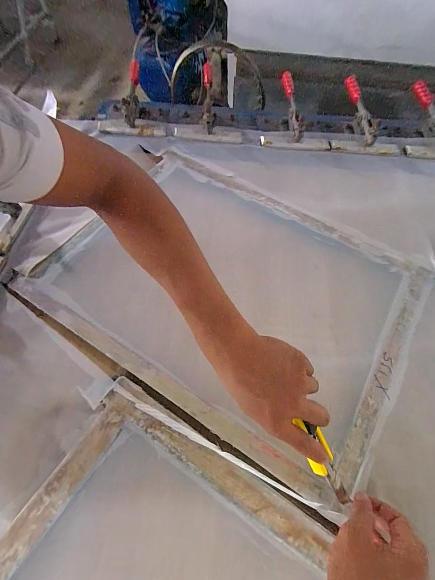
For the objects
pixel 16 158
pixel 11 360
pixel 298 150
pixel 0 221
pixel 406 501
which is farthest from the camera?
pixel 298 150

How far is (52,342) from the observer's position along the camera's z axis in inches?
16.65

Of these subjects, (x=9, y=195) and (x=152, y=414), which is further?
(x=152, y=414)

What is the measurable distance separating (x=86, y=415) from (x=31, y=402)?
8.0 cm

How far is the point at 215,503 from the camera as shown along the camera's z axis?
0.310 meters

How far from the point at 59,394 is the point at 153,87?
179.3 centimetres

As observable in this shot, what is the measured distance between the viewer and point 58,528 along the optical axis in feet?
1.032

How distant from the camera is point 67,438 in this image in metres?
0.375

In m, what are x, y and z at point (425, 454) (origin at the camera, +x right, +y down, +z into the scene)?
(0.273, 0.216, 0.325)

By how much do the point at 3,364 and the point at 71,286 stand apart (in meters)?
0.143

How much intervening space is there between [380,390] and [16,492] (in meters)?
0.479

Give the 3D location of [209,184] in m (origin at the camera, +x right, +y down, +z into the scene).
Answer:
(-0.010, -0.211, 0.558)

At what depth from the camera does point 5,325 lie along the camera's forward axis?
0.439 metres

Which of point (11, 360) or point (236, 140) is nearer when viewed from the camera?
point (11, 360)

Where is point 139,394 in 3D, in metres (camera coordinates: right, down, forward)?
(-0.102, 0.142, 0.371)

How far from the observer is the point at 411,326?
0.396 metres

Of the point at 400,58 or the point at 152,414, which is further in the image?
the point at 400,58

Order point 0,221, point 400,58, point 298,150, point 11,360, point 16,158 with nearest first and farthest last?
point 16,158
point 11,360
point 0,221
point 298,150
point 400,58

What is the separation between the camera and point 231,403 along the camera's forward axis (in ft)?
1.181

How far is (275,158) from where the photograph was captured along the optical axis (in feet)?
1.961

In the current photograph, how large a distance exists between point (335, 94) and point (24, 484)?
61.87 inches

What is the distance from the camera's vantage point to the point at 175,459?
333 millimetres

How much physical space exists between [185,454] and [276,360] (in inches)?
7.22
